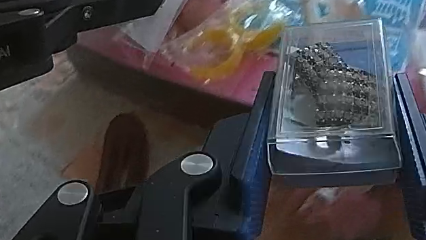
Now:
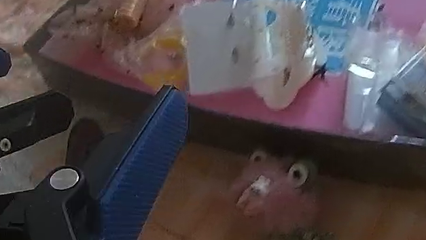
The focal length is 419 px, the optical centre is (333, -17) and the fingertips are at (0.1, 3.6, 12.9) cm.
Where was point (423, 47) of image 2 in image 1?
out of view
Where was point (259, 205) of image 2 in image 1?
[325, 212]
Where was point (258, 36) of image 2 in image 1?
[314, 31]
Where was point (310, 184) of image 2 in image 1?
[376, 189]
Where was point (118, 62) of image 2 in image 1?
[160, 53]
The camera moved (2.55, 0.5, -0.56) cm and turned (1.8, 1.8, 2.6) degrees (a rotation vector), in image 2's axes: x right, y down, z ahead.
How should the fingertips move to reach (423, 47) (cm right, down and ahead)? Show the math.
Match in image 1: out of view, so can't triangulate
Depth by eye ≈ 21.0 cm
Right of the camera = (x - centre x) · depth / focal length = (423 - 333) · 21.0 / 419 = 4.5 cm
Down from the camera = (y - centre y) · depth / focal length = (47 - (-17)) · 21.0 / 419 = 3.2 cm
Offset = (right, down, depth) - fingertips = (4.5, 3.2, 21.0) - (0.1, 3.6, 12.9) = (4.4, -0.4, 8.1) cm
Between the fingers? no
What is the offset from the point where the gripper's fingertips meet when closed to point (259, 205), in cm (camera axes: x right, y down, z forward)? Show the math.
Match in image 1: (325, 212)
Lens distortion: too large to triangulate
Depth by eye ≈ 14.6 cm
Right of the camera ≈ -2.9 cm
Down from the camera ≈ 8.7 cm
Offset = (right, down, depth) - fingertips = (-2.9, 8.7, 14.6) - (0.1, 3.6, 12.9) = (-3.0, 5.1, 1.7) cm
Between the fingers? no
